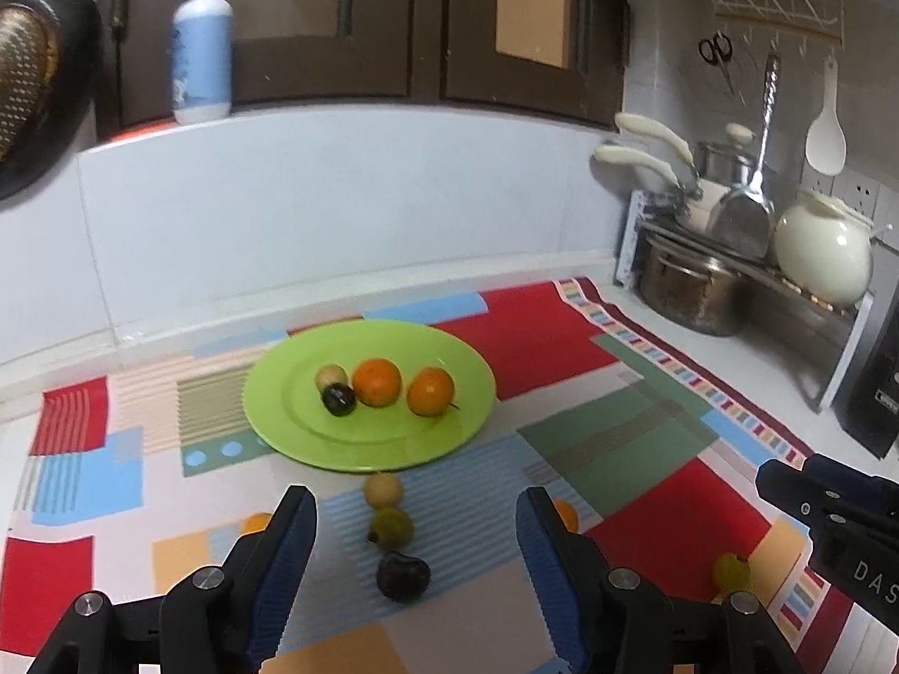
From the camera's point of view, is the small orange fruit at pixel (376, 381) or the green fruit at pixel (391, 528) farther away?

The small orange fruit.

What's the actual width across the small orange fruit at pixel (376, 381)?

~4.2 cm.

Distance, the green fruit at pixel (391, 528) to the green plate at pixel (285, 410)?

~15.4 cm.

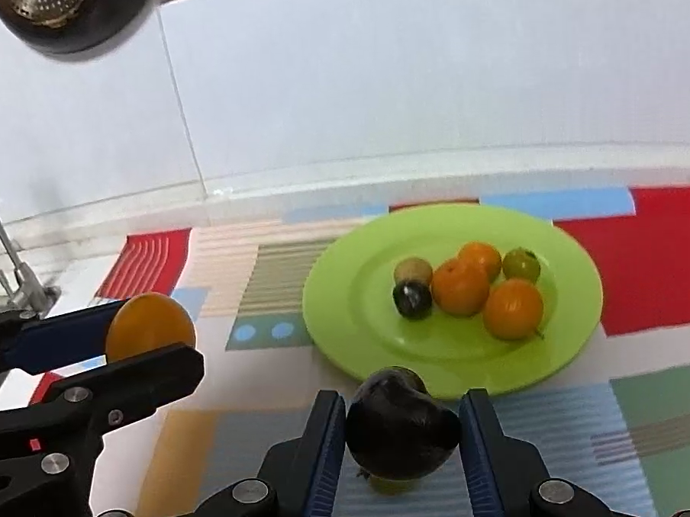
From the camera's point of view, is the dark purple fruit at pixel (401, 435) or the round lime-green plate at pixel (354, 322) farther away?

The round lime-green plate.

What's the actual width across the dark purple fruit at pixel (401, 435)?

~2.9 cm.

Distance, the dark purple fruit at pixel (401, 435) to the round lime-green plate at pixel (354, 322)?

~22.1 cm.

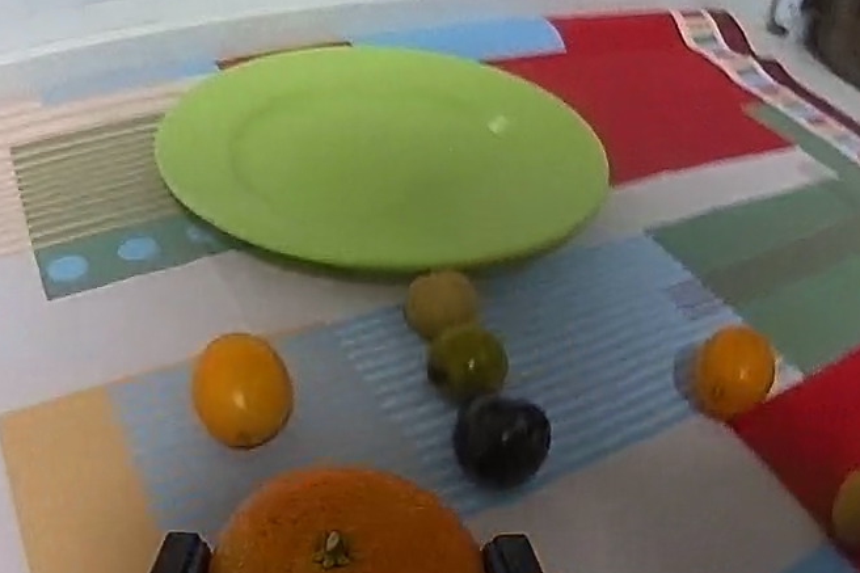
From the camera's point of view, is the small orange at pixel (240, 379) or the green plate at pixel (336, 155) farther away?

The green plate.

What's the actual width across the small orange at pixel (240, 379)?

~3.2 cm.

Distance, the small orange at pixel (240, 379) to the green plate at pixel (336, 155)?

~18.2 cm.

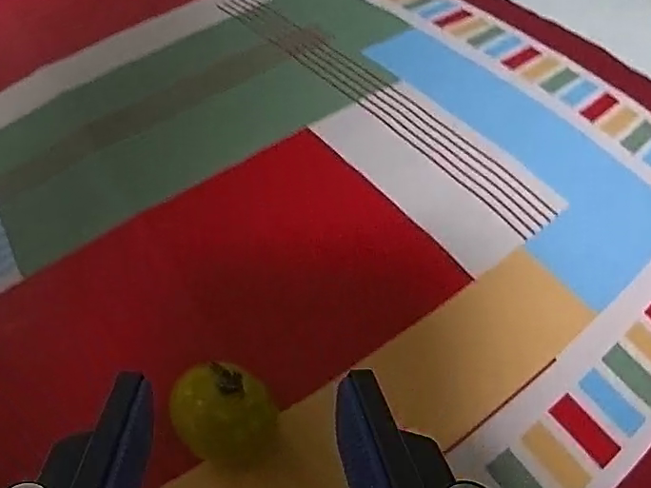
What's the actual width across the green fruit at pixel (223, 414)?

~2.9 cm.

